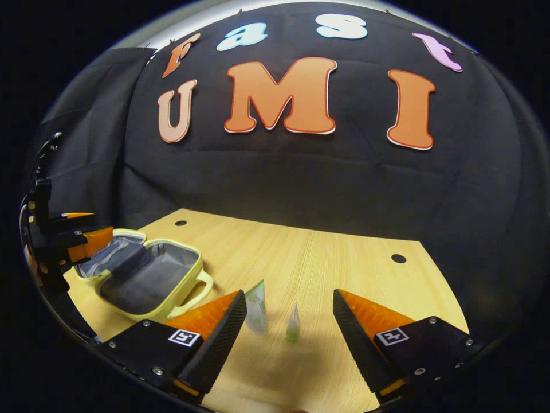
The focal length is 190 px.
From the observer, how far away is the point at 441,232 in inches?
17.85

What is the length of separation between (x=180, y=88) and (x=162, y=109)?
14.0 centimetres

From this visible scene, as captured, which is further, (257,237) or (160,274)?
(257,237)

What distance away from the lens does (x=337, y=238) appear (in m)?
0.58

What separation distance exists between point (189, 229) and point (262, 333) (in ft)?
1.66

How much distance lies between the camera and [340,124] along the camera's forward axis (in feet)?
1.44

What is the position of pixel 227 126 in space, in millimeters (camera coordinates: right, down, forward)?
(-162, -303, 547)

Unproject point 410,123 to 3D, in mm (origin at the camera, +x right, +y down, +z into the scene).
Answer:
(372, -272, 357)

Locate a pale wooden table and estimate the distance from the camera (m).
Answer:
(320,252), 0.514 m

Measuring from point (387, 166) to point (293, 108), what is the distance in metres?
0.33

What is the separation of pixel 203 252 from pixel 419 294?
618 millimetres

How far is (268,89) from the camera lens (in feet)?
1.48

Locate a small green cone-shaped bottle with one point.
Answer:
(294, 324)

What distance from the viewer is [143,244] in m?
0.41

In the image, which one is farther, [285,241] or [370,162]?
[285,241]

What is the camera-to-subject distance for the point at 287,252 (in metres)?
0.52

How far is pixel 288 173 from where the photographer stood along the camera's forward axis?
1.843 feet

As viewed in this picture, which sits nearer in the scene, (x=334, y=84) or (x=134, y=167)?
(x=334, y=84)

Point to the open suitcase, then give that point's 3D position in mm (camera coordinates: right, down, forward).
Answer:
(148, 275), at (-338, 200, 365)

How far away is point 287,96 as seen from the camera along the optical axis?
0.45 metres
